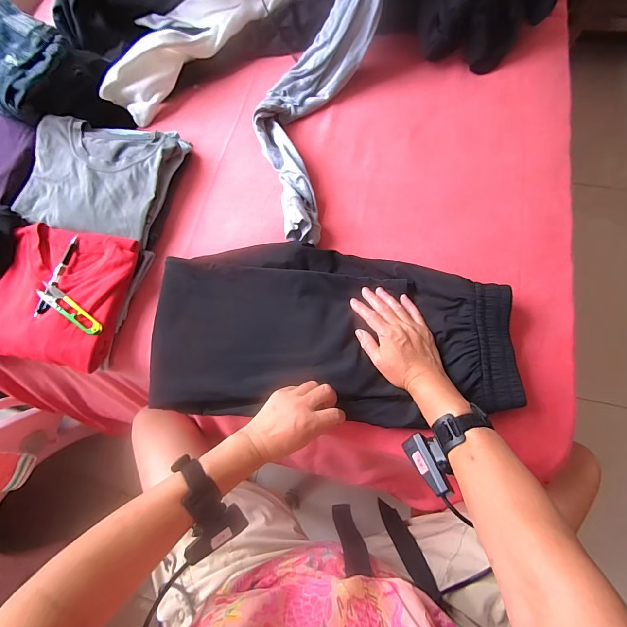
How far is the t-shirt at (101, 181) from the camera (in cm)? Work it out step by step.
Edge pixels: (36, 131), (182, 163)
Physical span ≈ 28.0 cm
Span in the image = sqrt((182 - 36)^2 + (163 - 131)^2) = 149 px
Focal length ≈ 330 px
Depth = focal length * physical span / span in the image = 330 * 28.0 / 149 = 62.0 cm
